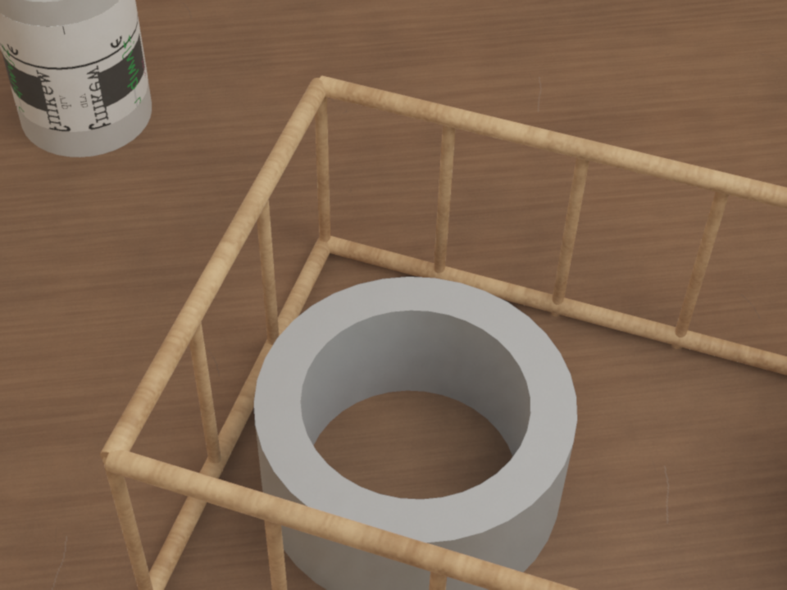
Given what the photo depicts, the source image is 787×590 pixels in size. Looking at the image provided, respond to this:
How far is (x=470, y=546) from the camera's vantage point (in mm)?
415

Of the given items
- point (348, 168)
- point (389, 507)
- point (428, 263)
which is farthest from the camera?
point (348, 168)

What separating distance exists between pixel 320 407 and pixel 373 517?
74mm

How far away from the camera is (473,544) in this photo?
16.31 inches

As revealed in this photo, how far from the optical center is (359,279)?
53.7 cm

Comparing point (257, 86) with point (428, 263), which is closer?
point (428, 263)

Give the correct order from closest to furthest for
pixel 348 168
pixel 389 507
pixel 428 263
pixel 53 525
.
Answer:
pixel 389 507 < pixel 53 525 < pixel 428 263 < pixel 348 168

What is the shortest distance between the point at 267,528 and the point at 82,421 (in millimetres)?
144

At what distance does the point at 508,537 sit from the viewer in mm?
422

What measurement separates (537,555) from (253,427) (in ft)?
0.372

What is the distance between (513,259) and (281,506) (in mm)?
211

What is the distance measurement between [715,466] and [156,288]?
226 millimetres

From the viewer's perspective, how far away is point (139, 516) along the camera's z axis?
0.466 metres

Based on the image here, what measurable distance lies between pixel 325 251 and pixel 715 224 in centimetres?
15.8

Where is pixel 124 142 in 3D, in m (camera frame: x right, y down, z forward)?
(-0.117, -0.067, 0.582)

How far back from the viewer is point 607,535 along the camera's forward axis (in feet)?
1.524

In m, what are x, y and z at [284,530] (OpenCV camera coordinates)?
(-0.037, 0.079, 0.446)

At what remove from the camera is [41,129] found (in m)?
0.570

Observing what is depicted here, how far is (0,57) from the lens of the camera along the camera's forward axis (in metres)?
0.619

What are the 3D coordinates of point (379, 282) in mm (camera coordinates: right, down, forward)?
(-5, -4, 473)

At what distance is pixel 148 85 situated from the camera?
593mm

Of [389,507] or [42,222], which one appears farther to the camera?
[42,222]
